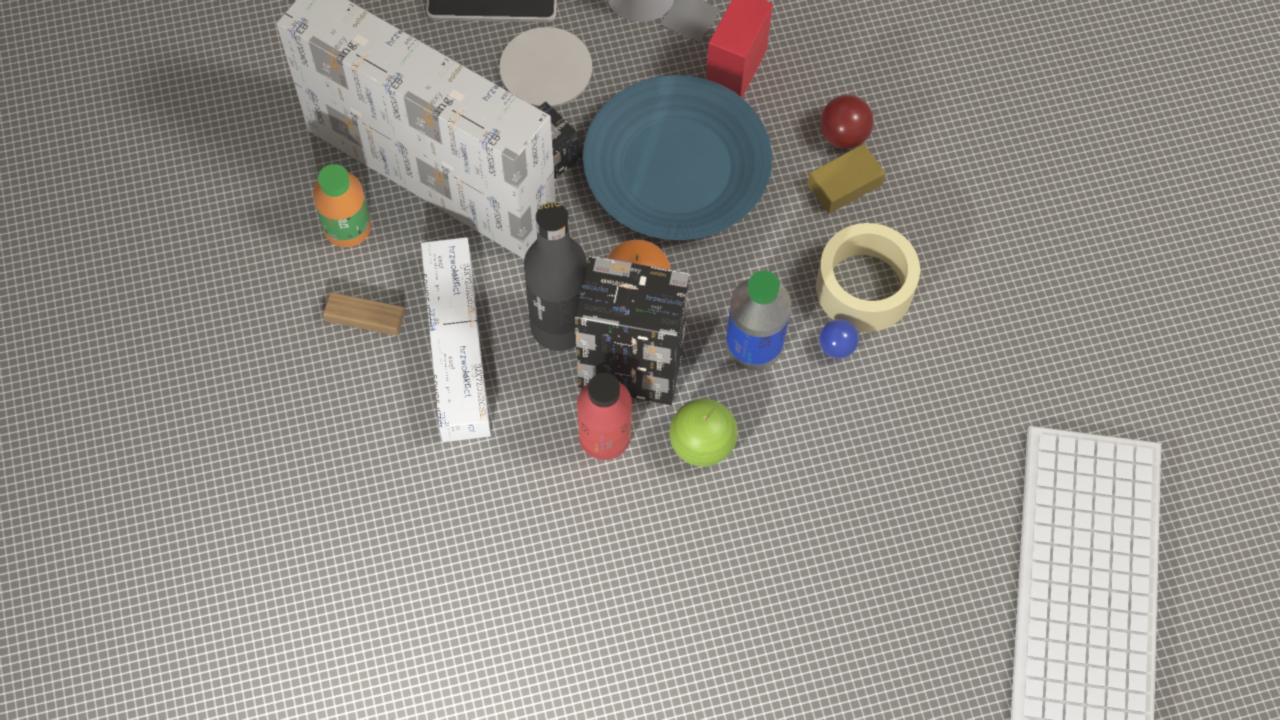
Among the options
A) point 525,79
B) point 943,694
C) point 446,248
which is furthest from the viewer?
point 525,79

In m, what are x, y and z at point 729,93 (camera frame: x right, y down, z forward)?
(0.095, -0.284, 1.954)

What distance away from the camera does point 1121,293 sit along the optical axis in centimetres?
189.1

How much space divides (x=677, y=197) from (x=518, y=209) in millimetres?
203

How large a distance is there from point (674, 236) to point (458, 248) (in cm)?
22.1

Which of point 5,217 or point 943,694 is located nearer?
point 943,694

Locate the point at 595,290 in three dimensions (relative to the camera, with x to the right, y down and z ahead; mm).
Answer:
(-41, -64, 1697)

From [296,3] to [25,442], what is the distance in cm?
50.8

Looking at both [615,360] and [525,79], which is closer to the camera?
[615,360]

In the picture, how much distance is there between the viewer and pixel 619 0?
1.994 m

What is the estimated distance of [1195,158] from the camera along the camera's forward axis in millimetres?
1956

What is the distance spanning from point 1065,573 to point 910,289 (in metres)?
0.317

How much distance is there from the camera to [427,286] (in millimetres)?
1840

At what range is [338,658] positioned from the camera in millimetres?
1728

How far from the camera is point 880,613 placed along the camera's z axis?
1751 millimetres

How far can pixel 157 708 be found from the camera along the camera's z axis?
5.601 ft

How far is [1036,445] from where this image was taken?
1807mm

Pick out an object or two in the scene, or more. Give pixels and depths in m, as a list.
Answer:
- tile [690, 18]: 2.017 m
- box [632, 326]: 1.683 m
